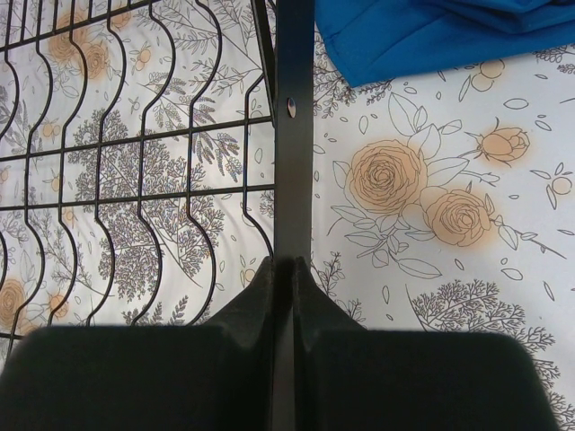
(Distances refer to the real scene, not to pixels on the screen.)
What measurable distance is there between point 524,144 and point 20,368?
191 millimetres

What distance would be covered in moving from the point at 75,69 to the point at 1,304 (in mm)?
199

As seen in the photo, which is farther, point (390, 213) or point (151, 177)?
point (151, 177)

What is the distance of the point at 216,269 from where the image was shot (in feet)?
0.702

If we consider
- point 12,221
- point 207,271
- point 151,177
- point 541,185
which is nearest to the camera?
point 541,185

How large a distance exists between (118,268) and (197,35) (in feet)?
0.547

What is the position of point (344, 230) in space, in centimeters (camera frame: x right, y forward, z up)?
(3.0, 18.8, -0.6)

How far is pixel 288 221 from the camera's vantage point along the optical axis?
141mm

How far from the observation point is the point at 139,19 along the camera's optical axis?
0.255 meters

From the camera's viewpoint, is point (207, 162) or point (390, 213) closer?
point (390, 213)

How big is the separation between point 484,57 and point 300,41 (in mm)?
86

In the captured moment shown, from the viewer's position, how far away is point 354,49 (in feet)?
0.594

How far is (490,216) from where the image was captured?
163mm

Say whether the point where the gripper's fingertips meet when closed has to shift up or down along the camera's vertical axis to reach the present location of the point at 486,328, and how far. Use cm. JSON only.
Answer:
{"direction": "down", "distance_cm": 3.1}

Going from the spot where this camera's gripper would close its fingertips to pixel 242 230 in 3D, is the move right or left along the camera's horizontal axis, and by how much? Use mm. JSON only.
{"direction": "left", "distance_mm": 26}

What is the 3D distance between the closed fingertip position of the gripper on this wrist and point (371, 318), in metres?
0.061

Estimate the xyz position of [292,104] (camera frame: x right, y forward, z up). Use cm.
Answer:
(0.2, 14.5, 4.7)

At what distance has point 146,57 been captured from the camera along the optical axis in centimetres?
24.9

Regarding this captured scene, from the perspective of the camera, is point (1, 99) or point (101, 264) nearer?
point (101, 264)

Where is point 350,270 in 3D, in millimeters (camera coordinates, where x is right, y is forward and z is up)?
(33, 185, -27)

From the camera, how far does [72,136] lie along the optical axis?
27.0 cm

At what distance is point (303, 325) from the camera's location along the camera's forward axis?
3.06 inches

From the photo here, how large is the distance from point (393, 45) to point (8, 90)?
32.4cm

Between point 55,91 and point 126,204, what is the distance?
0.126 metres

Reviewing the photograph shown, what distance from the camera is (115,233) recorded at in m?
0.246

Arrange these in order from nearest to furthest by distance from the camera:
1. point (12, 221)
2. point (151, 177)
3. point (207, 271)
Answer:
1. point (207, 271)
2. point (151, 177)
3. point (12, 221)

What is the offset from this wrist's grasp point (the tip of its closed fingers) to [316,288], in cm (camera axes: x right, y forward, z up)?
(1.0, -4.3, -0.2)
